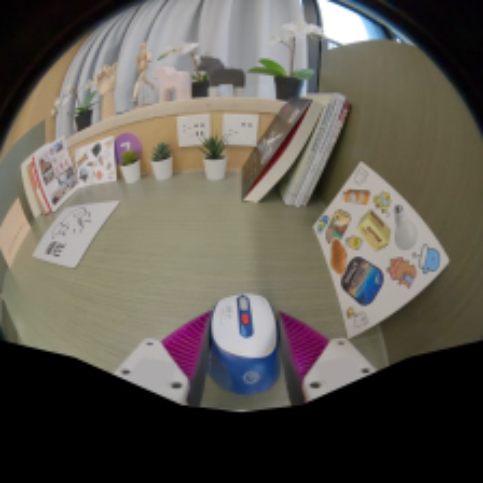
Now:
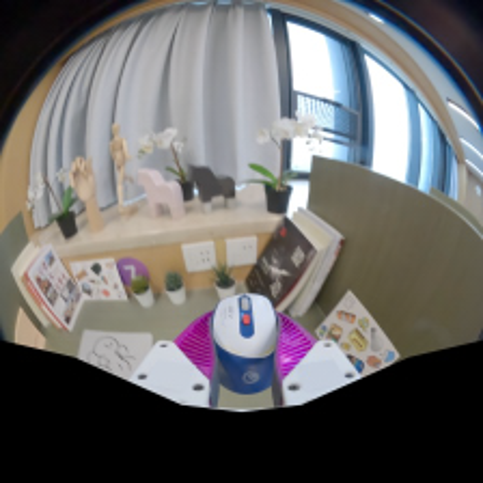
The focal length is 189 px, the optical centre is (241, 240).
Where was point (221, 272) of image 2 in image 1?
[211, 143]
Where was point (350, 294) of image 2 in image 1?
[362, 165]
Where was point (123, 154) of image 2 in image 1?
[147, 61]
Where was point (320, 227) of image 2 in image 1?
[324, 97]
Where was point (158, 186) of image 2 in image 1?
[169, 75]
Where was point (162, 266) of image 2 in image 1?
[156, 140]
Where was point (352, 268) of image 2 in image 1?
[362, 132]
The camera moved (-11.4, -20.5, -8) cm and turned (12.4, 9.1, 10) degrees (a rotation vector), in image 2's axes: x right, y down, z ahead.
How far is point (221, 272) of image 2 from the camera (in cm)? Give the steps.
In image 1: (211, 143)
Lens distortion: too large to triangulate
Depth ≈ 50.4 cm
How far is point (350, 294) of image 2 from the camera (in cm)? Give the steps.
In image 1: (362, 165)
Lens distortion: too large to triangulate
Depth ≈ 35.7 cm
